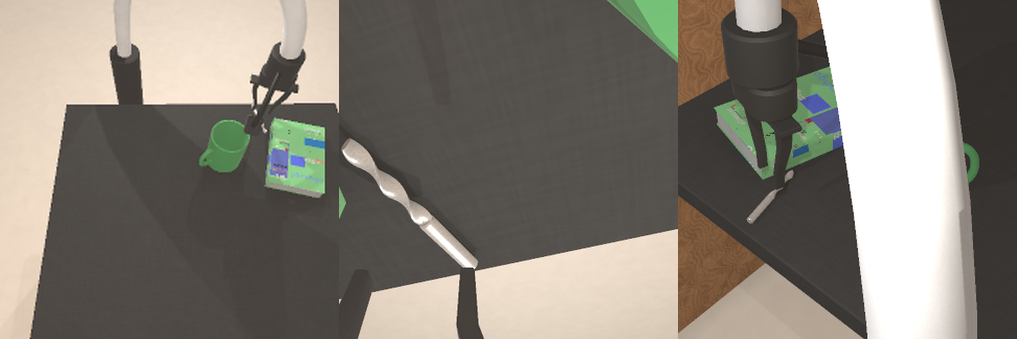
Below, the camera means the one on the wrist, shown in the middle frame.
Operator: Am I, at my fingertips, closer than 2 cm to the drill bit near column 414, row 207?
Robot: no
